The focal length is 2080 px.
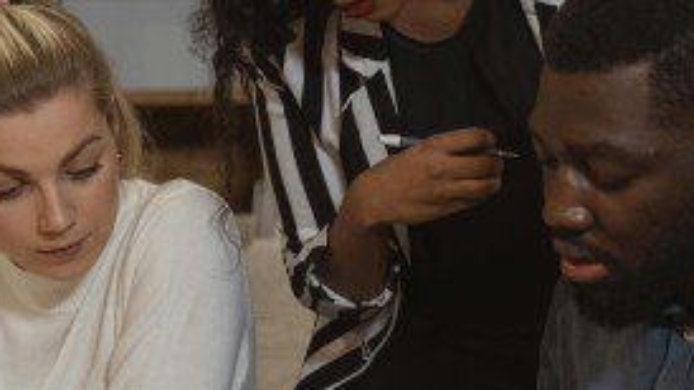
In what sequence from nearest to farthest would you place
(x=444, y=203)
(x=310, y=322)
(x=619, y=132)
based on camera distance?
(x=619, y=132) < (x=444, y=203) < (x=310, y=322)

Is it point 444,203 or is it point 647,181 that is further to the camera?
point 444,203

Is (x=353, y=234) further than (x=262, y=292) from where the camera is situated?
No

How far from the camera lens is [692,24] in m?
1.46

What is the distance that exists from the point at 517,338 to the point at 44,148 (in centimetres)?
51

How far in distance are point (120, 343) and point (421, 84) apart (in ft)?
1.30

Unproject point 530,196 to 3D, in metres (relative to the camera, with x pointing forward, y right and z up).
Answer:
(2.06, 0.18, 0.00)

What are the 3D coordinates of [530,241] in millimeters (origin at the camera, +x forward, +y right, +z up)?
(2065, 183, -47)

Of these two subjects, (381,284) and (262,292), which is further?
(262,292)

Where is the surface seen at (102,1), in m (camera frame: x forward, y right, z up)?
(4.14, -0.48, 0.38)

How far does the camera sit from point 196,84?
13.4 ft

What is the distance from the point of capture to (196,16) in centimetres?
225

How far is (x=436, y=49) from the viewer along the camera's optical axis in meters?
2.08

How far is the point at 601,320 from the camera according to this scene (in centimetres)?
152

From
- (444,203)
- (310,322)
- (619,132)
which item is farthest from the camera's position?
(310,322)

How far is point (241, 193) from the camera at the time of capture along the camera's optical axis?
390cm

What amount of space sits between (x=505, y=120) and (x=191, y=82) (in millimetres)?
2126

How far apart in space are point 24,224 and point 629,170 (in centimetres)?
78

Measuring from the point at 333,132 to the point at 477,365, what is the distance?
28cm

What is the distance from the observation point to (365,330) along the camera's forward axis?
2.15 meters

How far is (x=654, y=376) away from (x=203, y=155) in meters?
2.56

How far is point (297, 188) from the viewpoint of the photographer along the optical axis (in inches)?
85.7

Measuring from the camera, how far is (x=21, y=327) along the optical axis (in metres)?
2.15
